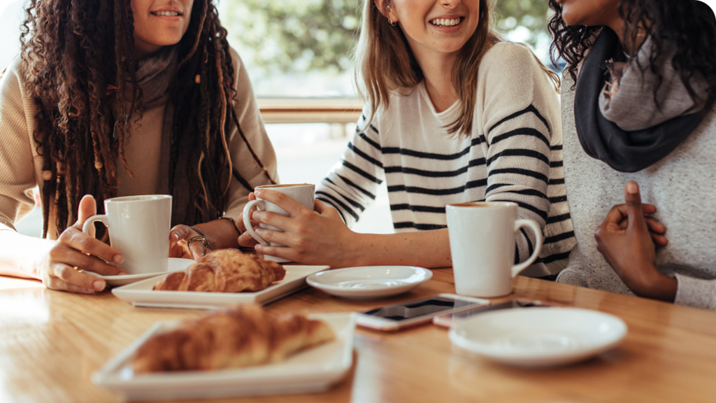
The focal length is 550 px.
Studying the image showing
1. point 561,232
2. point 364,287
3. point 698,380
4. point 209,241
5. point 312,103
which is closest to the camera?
point 698,380

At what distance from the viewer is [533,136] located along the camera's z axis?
1.15 meters

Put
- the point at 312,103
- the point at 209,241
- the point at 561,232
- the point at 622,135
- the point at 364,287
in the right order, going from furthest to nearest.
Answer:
the point at 312,103, the point at 561,232, the point at 209,241, the point at 622,135, the point at 364,287

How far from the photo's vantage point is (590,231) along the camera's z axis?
3.47 feet

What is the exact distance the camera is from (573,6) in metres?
1.02

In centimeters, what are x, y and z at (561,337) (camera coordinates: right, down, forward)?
(20, 14, 55)

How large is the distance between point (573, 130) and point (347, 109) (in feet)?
5.98

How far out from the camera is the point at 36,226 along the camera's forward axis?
103 inches

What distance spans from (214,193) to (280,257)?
0.58 m

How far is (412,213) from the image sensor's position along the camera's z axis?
1560mm

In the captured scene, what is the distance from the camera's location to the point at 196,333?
0.47m

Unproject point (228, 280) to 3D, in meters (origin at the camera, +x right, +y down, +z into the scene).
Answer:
(-0.18, 0.11, 0.75)

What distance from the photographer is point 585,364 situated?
1.68 ft

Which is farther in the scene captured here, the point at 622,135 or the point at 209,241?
the point at 209,241

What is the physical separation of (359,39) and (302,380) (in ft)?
4.45

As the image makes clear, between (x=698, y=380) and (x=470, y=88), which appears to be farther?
(x=470, y=88)

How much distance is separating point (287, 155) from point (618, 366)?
8.68 feet

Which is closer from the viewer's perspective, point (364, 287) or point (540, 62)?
point (364, 287)

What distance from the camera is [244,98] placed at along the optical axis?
5.36ft

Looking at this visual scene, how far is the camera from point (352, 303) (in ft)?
2.53

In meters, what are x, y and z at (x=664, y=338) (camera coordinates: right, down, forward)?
(0.32, 0.15, 0.58)

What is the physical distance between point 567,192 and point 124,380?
3.05 feet

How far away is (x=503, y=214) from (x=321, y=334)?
33 centimetres
